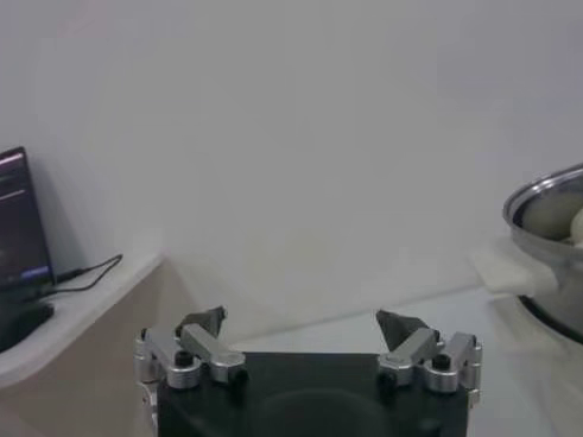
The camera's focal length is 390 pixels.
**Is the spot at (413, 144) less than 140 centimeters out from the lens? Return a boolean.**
true

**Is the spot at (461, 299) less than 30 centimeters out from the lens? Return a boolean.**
false

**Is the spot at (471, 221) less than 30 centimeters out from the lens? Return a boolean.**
false

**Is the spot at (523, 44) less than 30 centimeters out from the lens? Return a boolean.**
false

